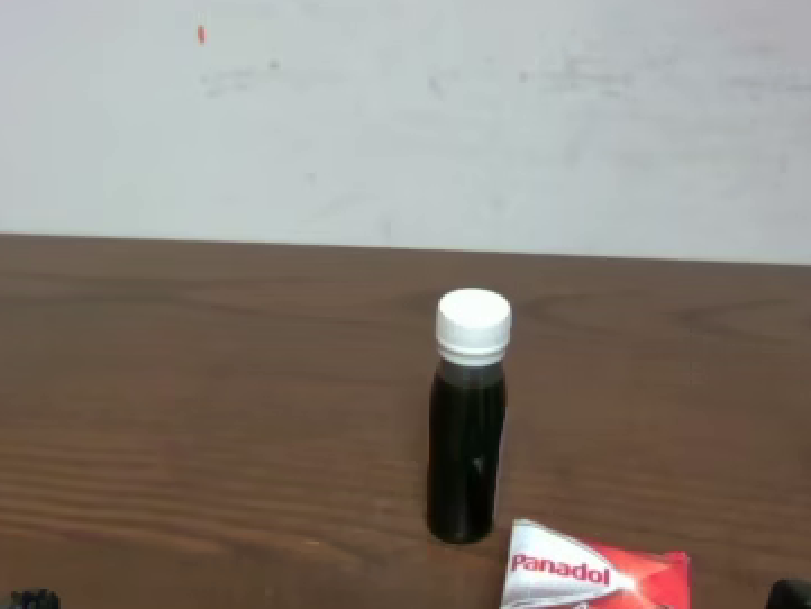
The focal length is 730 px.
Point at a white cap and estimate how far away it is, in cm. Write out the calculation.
Pixel: (472, 313)
Edges: (474, 288), (474, 365)
Size in pixels = 365 - 288 = 77 px
Physical size: about 3.2 cm
Depth = focal length * physical size / size in pixels = 730 * 3.2 / 77 = 30.3 cm
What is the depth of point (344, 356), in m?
0.47
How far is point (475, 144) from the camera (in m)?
0.56
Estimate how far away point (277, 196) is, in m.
0.60
